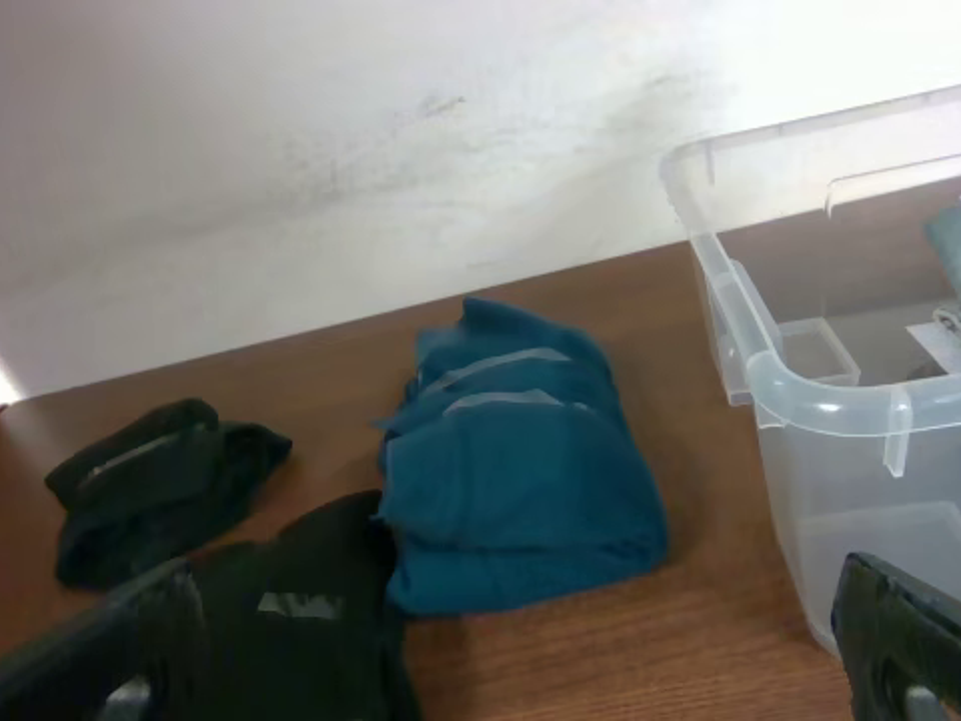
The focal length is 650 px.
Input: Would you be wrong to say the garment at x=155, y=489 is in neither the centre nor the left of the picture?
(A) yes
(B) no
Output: A
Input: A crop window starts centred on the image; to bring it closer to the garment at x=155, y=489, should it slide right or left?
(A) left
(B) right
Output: A
